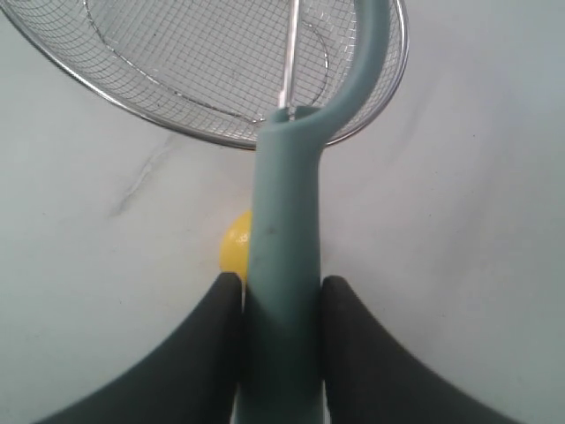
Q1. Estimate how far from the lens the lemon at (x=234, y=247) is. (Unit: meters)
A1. ~0.296 m

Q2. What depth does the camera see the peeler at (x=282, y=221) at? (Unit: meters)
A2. ~0.109 m

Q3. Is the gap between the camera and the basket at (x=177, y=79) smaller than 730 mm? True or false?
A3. true

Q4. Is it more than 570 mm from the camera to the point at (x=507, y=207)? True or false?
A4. false

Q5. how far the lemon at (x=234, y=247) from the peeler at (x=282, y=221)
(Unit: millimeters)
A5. ~192 mm

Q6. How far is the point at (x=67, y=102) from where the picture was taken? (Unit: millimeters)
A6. ~344 mm

